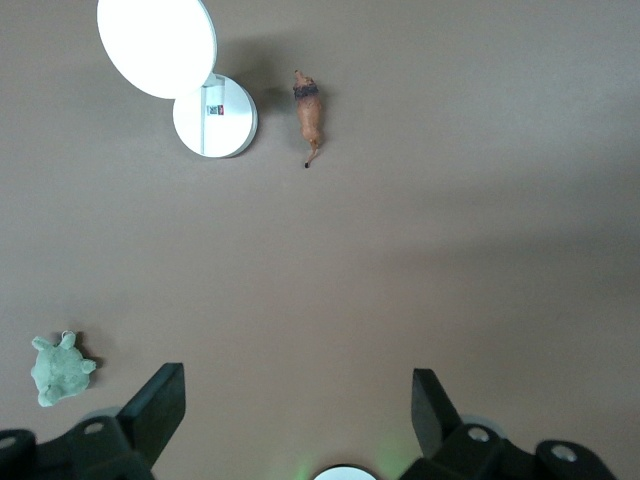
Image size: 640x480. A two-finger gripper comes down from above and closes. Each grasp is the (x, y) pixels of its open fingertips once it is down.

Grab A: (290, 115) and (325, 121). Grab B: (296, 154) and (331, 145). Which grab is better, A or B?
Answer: A

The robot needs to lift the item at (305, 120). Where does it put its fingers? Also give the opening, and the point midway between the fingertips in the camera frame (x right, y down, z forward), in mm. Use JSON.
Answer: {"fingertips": [[290, 116], [328, 112]], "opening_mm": 54, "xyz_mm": [-19, -182, 546]}

